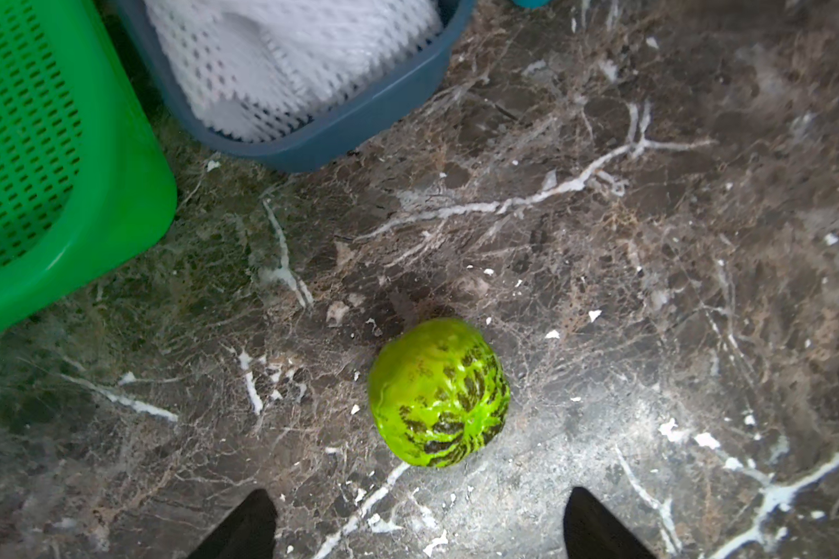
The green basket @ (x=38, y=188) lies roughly thirty-one centimetres from the fingertips.
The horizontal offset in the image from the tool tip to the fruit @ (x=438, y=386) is one centimetre right.
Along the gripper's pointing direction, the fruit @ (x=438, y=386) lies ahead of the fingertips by seven centimetres.
